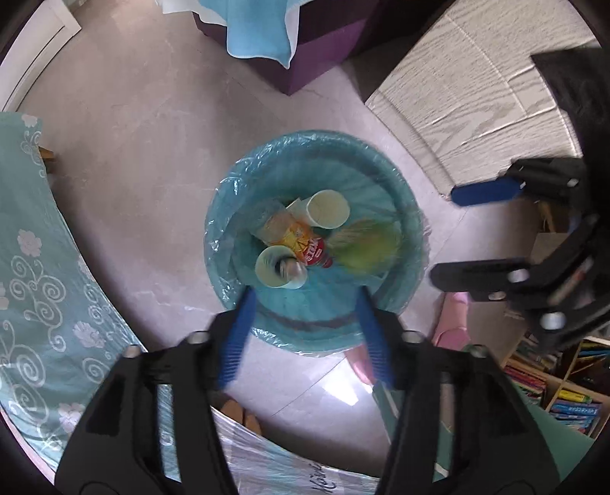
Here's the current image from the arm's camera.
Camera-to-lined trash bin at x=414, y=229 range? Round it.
~0.26 metres.
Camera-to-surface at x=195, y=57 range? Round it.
~0.45 metres.
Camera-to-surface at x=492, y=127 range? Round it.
~0.28 metres.
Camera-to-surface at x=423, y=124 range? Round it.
~0.42 metres.
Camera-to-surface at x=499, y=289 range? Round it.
~0.07 metres.
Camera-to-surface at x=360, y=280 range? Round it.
~0.36 metres.
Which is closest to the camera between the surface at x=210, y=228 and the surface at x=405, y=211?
The surface at x=210, y=228.
